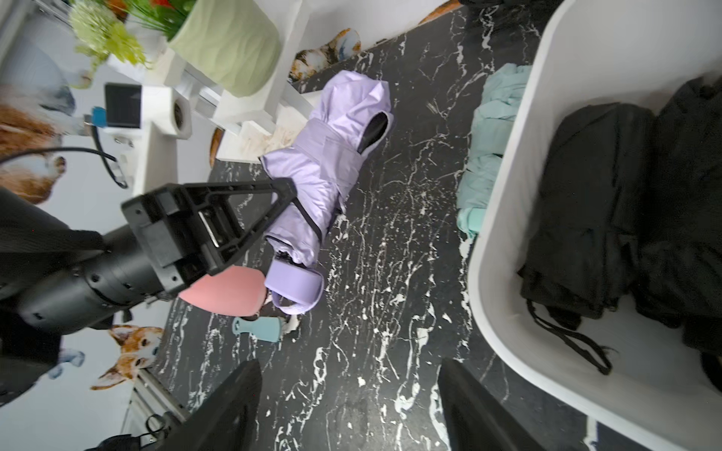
Of the pair the point at x=487, y=416 and the black umbrella at x=593, y=203, the one farther out is the black umbrella at x=593, y=203.
Seen from the camera, the point at x=489, y=134 lies further off than the point at x=650, y=137 by about 8.1 cm.
The real-world distance between the black umbrella at x=593, y=203 and the point at x=291, y=304 is approximately 24.3 cm.
Looking at the point at x=291, y=304 and the point at x=203, y=26, what sits nearer the lens is the point at x=291, y=304.
The point at x=641, y=30 has a depth from the camera of 17.2 cm.
In this image, the depth of the point at x=361, y=92 is roughly 21.1 cm.
